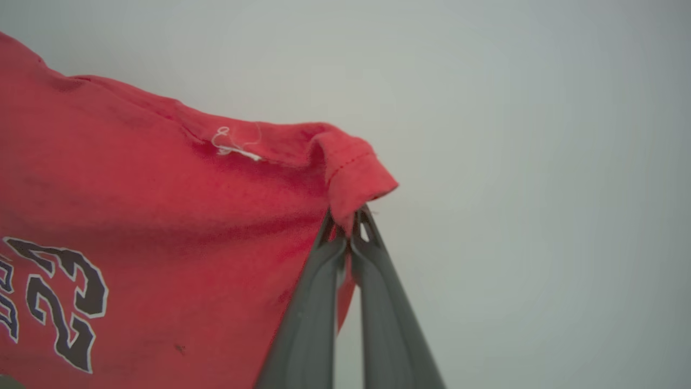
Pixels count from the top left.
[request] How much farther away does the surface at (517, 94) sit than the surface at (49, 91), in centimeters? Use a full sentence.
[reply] How much farther the surface at (517, 94) is than the surface at (49, 91) from the camera: 9.3 centimeters.
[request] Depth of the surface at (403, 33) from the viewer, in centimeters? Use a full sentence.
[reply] The range from the camera to the surface at (403, 33) is 28.0 centimeters.
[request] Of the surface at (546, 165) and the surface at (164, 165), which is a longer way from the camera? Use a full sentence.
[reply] Comparing how far the surface at (546, 165) and the surface at (164, 165) are from the camera, the farther is the surface at (546, 165).
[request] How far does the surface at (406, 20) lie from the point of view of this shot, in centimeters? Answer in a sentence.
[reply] The distance between the camera and the surface at (406, 20) comes out to 27.8 centimeters.
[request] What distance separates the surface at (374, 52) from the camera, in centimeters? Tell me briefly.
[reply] The depth at the surface at (374, 52) is 28.4 centimeters.
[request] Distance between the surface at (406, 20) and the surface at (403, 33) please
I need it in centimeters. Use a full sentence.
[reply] The real-world distance between the surface at (406, 20) and the surface at (403, 33) is approximately 1.3 centimeters.
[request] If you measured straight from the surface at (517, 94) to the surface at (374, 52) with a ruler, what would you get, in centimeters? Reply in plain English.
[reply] Straight-line distance, the surface at (517, 94) to the surface at (374, 52): 16.1 centimeters.
